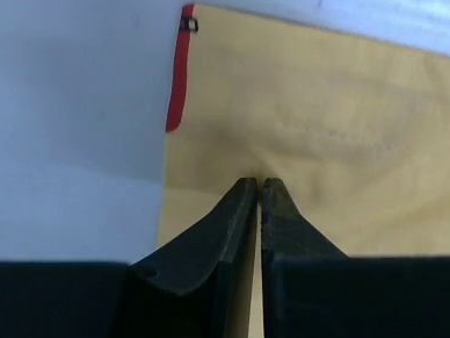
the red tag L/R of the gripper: Left
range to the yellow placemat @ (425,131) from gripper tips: 55 mm
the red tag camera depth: 136 mm
